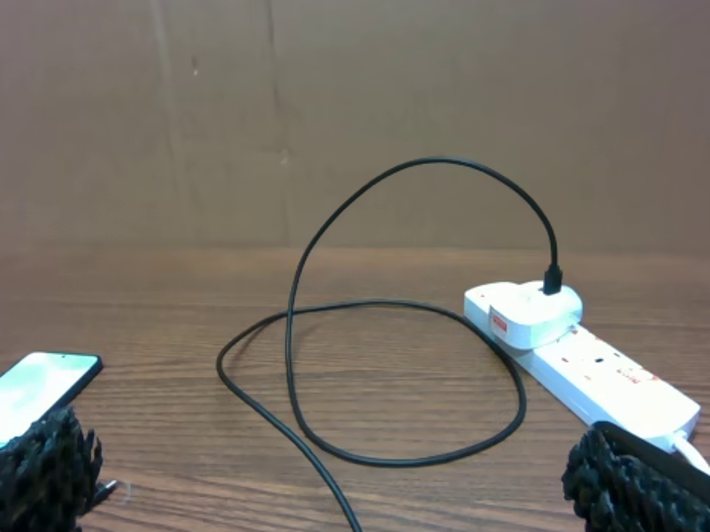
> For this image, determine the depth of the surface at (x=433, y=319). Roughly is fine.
Close to 19 in.
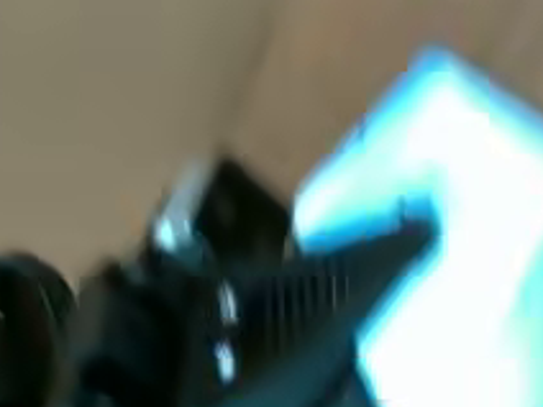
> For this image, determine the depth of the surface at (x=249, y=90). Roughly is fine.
Close to 23 in.
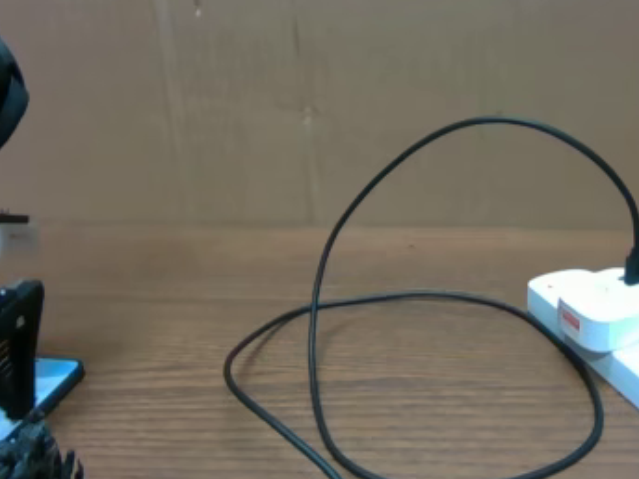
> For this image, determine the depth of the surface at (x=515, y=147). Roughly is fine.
Close to 23 in.
